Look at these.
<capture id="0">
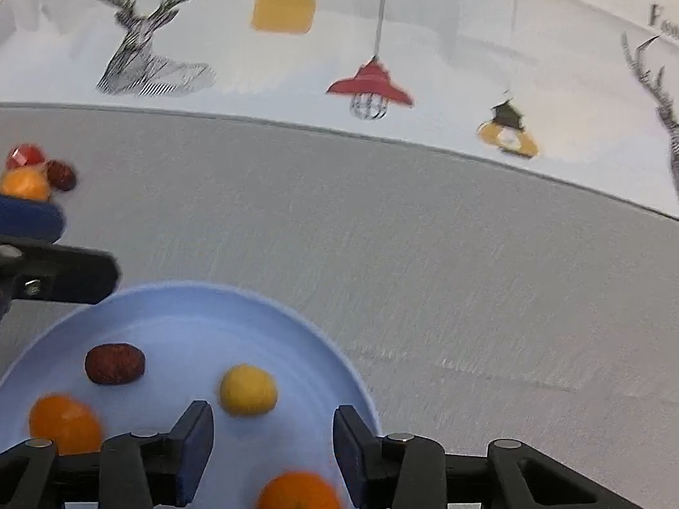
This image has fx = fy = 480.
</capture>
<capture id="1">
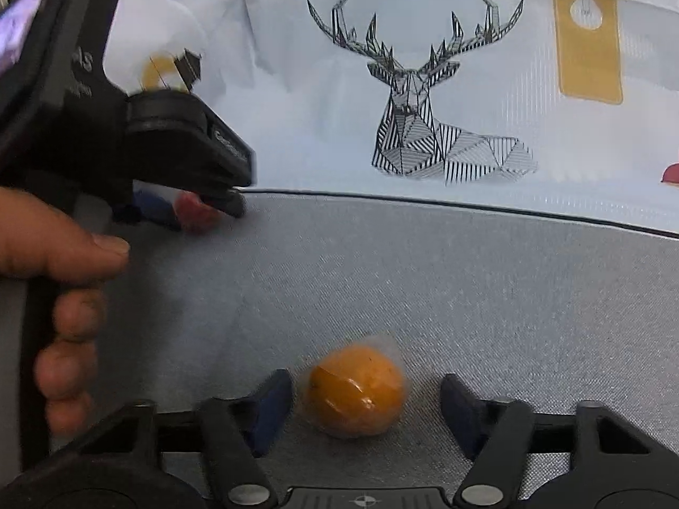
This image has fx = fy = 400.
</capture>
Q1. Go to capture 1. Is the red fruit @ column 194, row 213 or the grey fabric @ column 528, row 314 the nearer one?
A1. Closer: the grey fabric

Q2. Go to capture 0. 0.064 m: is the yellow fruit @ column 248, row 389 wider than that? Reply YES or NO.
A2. NO

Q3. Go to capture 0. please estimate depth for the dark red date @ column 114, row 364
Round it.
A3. Roughly 0.24 m from the viewpoint.

